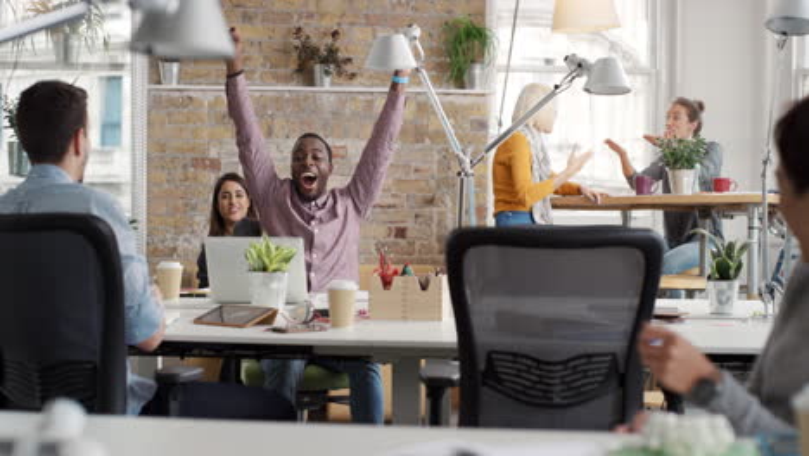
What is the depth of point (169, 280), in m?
3.85
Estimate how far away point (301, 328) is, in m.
3.08
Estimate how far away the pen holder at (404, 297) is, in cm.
328.7
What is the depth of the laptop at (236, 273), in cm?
359.4
